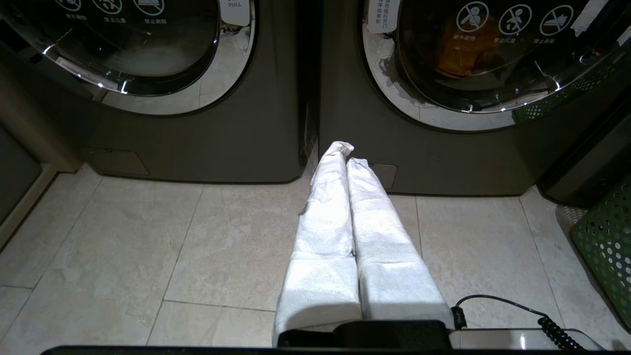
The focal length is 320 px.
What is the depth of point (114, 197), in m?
1.08
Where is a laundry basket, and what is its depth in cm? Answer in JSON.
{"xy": [601, 233], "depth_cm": 85.9}
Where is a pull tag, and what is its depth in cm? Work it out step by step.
Location: (380, 22)
Edge pixels: (368, 16), (397, 16)
Size in pixels = 397 - 368 = 29 px
Physical size: about 5.4 cm
Distance from the camera = focal length * physical size / size in pixels = 320 * 5.4 / 29 = 59.6 cm
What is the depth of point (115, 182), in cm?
111.9
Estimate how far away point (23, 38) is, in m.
0.67
